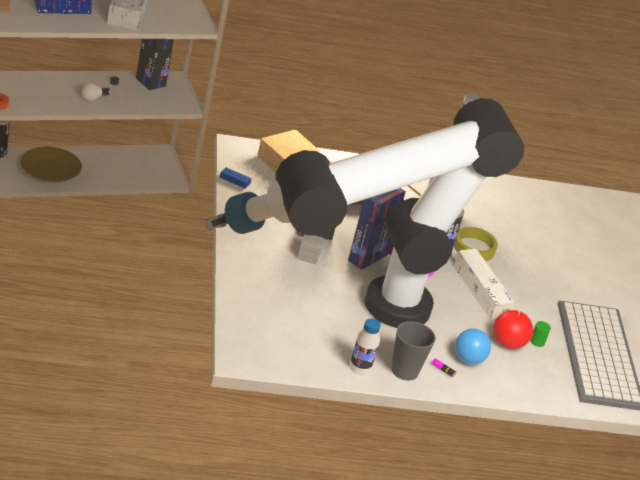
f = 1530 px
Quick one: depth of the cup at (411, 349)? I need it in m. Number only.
2.85
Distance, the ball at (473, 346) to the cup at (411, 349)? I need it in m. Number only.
0.15
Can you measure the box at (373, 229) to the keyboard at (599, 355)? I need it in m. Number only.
0.52
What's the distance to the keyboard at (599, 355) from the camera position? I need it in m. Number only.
3.06
